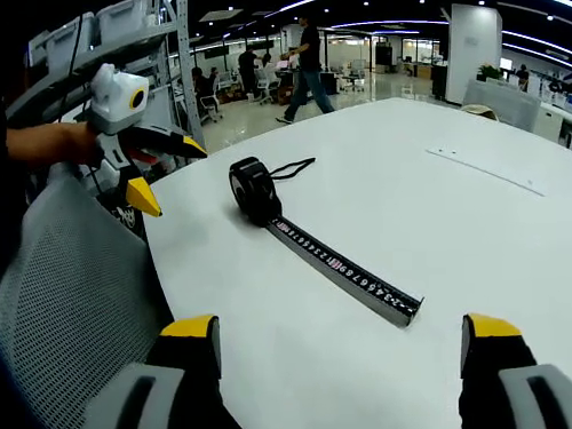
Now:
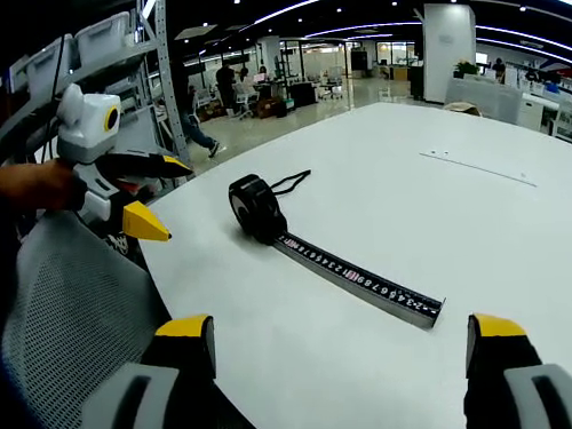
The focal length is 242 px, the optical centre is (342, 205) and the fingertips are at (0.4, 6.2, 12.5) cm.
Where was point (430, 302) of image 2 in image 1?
[408, 300]
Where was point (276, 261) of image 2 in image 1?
[267, 243]
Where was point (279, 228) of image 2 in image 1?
[274, 211]
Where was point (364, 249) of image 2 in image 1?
[358, 241]
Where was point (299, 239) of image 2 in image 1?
[290, 224]
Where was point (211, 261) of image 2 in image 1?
[207, 238]
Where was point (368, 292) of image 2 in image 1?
[348, 282]
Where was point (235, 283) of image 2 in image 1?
[227, 262]
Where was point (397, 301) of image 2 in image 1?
[375, 294]
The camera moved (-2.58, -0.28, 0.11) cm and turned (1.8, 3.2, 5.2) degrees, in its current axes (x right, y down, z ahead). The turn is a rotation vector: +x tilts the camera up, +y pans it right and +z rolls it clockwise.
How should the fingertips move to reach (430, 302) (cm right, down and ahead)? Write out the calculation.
Same point in image 1: (408, 300)
Lens distortion: too large to triangulate
Estimated depth ≈ 21.3 cm
Right of the camera ≈ 8.6 cm
Down from the camera ≈ 9.6 cm
Offset = (right, down, depth) - fingertips = (8.6, 9.6, 21.3) - (0.4, 6.2, 12.5) = (8.2, 3.4, 8.8) cm
Between the fingers? no
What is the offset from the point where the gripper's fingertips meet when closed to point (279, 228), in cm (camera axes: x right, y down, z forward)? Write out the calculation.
Same point in image 1: (274, 211)
Lens distortion: small
Corrected for the turn = (274, 211) rotated by (-1.8, -3.2, -5.2) degrees = (260, 226)
Parallax in x = 260 - 279 = -19 px
Pixels from centre = 260 - 342 = -82 px
Depth = (focal length × move right - pixels from centre × move ahead) / parallax = (242 × (-2.58) - (-82) × 0.11) / (-19) = (-624.36 - (-9.02)) / (-19) = -615.34 / (-19) = 32.4 cm
Right of the camera ≈ -8.7 cm
Down from the camera ≈ 3.2 cm
Offset = (right, down, depth) - fingertips = (-8.7, 3.2, 32.4) - (0.4, 6.2, 12.5) = (-9.1, -3.0, 19.9) cm
Between the fingers? no
